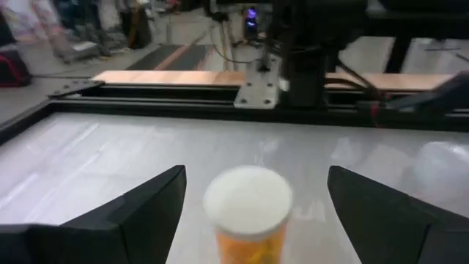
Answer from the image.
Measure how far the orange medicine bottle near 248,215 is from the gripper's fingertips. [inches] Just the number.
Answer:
0.8
